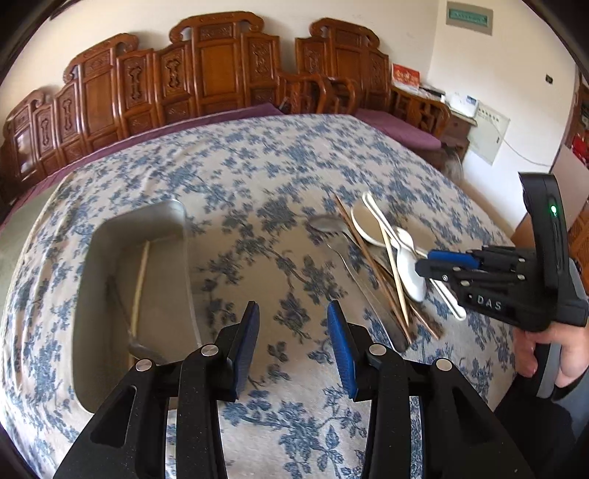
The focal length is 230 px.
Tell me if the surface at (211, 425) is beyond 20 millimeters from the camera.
yes
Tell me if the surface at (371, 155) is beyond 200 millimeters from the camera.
yes
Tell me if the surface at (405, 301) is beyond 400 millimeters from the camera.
no
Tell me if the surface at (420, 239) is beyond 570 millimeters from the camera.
no
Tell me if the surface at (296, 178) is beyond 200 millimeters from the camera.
yes
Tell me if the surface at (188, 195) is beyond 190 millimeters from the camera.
yes
